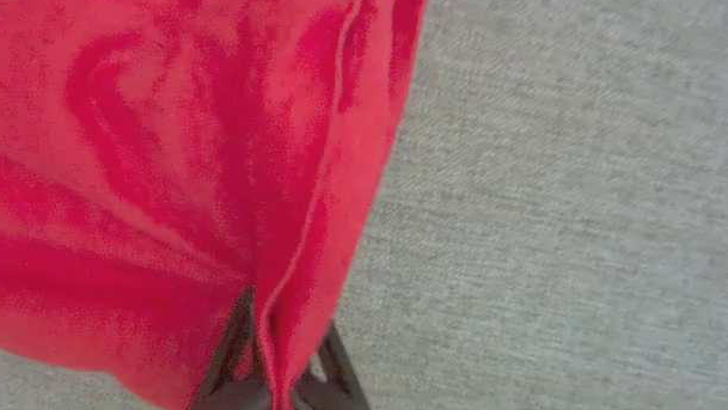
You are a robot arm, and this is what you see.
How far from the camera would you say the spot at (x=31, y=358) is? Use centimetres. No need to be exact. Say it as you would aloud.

Eleven centimetres.

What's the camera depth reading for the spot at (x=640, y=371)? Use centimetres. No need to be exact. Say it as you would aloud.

Thirteen centimetres.

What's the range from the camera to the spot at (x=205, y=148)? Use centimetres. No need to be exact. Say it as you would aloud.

Ten centimetres.

